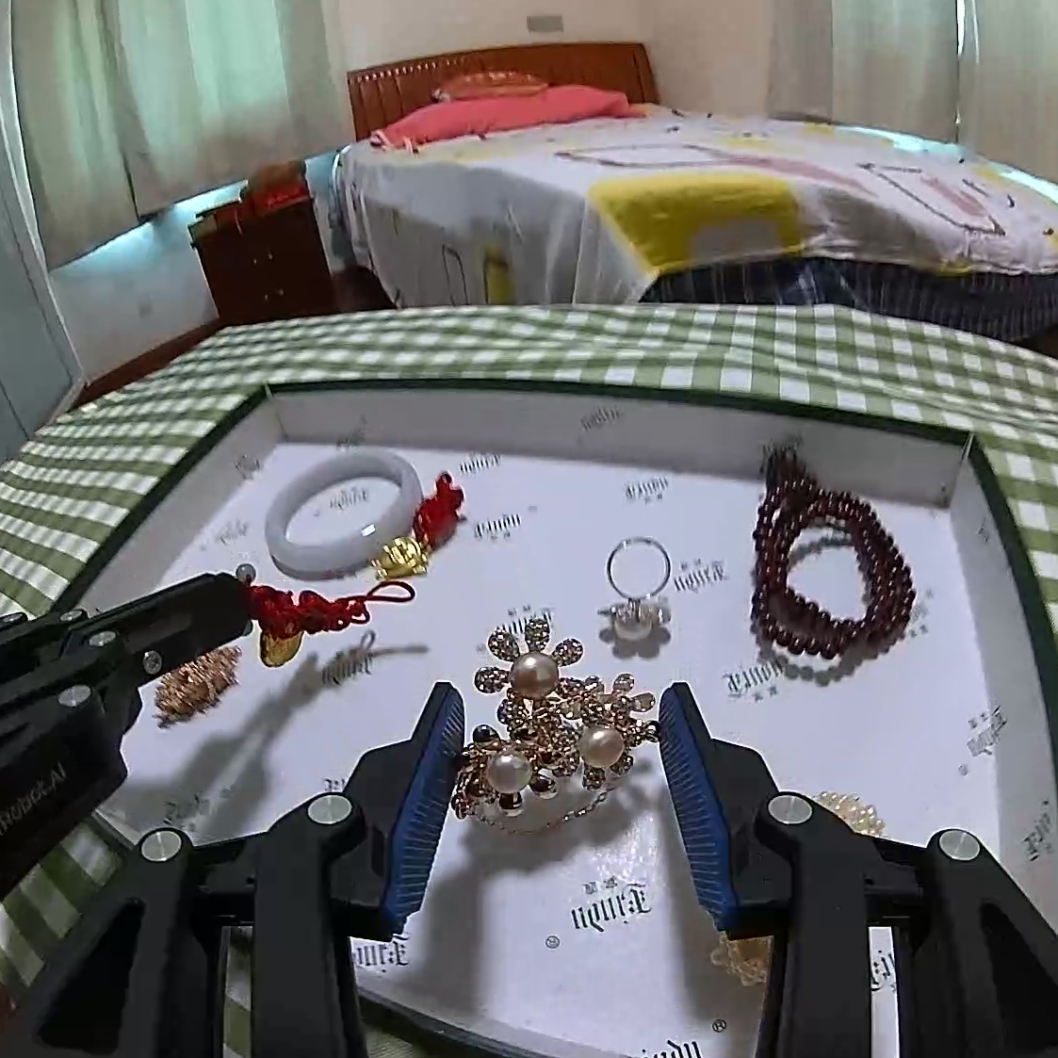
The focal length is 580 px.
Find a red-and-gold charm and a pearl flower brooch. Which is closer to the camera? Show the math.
Red-and-gold charm: at (420, 533), depth ≈ 20.9 cm
Pearl flower brooch: at (552, 731), depth ≈ 11.8 cm
Comparison: 11.8 < 20.9
Closer: pearl flower brooch
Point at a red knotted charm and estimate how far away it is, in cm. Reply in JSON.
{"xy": [317, 607], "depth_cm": 15.1}
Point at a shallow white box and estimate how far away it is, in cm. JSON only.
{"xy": [1023, 665], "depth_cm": 12.5}
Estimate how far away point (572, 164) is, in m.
0.53
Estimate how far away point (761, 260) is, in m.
0.48
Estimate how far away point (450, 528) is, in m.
0.22
